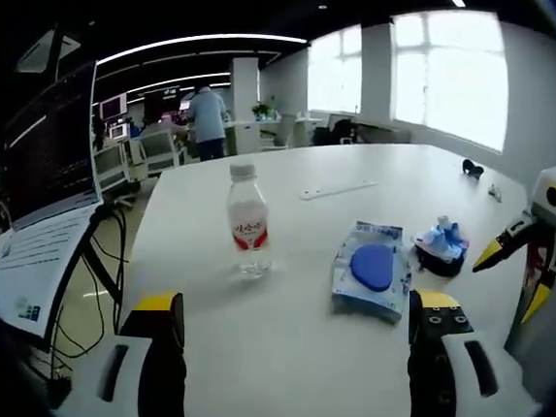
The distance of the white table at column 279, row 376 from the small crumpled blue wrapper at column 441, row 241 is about 32.3 cm.
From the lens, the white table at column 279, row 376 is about 17.0 cm away.
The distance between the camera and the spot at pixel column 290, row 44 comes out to 403.0 cm.
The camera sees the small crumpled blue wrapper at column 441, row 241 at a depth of 26.7 cm.
